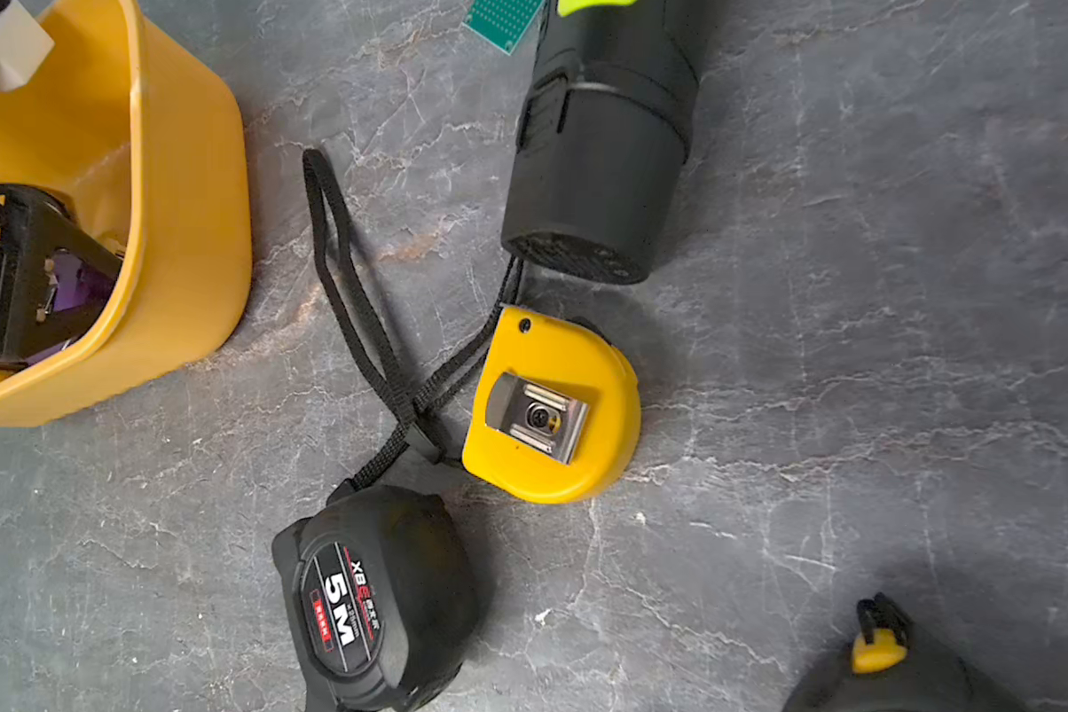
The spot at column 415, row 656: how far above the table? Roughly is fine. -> 4 cm
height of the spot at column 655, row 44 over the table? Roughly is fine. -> 5 cm
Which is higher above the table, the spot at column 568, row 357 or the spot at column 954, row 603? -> The spot at column 568, row 357
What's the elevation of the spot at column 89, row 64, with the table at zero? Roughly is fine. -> 4 cm
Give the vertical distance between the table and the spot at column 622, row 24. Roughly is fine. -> 5 cm
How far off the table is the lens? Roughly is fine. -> 19 cm
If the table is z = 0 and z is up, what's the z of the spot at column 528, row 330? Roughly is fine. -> 2 cm
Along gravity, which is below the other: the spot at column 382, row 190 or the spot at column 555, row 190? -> The spot at column 382, row 190
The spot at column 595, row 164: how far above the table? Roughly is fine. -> 5 cm
